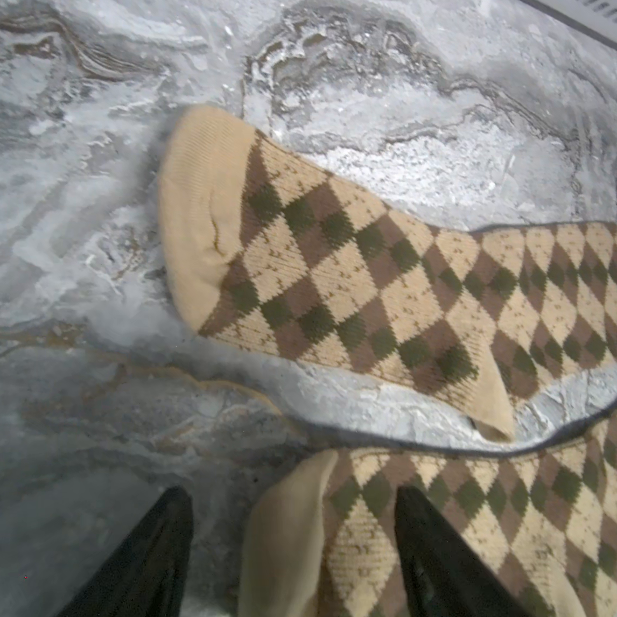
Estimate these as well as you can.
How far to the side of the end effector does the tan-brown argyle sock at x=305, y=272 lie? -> 3 millimetres right.
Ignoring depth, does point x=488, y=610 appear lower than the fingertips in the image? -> Yes.
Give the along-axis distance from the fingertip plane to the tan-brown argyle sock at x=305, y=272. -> 71 millimetres.
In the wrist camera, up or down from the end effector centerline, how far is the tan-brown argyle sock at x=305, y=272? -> 35 millimetres up.
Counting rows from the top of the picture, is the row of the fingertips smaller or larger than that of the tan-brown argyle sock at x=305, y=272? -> Larger.
